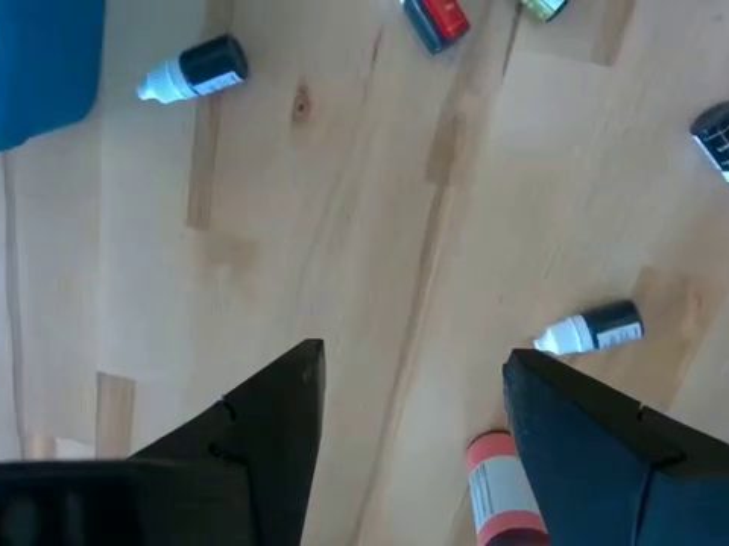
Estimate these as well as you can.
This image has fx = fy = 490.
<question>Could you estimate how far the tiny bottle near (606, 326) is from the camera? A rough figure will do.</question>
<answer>0.23 m</answer>
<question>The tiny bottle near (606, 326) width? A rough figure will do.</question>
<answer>0.02 m</answer>
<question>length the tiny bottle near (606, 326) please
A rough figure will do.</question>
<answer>0.05 m</answer>
